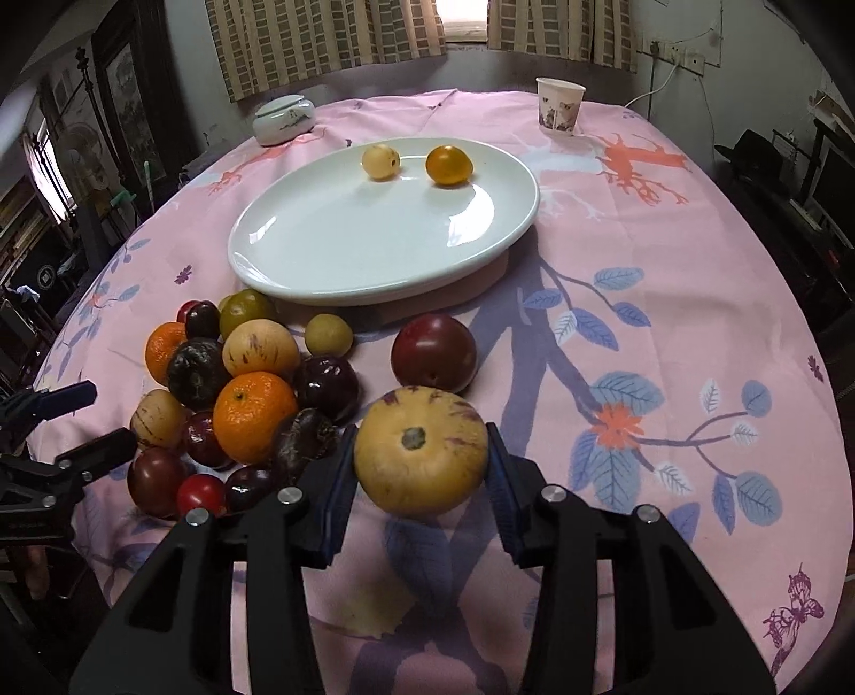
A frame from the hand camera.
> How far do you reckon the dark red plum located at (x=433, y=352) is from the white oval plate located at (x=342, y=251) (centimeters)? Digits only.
13.9
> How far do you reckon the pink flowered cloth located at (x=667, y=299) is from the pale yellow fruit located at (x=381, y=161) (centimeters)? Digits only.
27.8
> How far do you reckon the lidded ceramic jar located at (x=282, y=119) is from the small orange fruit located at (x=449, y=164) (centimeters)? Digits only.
46.0
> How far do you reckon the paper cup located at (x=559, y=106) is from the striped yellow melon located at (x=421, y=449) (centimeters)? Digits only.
47.3
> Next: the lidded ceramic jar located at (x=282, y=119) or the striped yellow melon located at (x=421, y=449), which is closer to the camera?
striped yellow melon
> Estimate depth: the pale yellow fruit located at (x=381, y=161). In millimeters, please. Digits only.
284
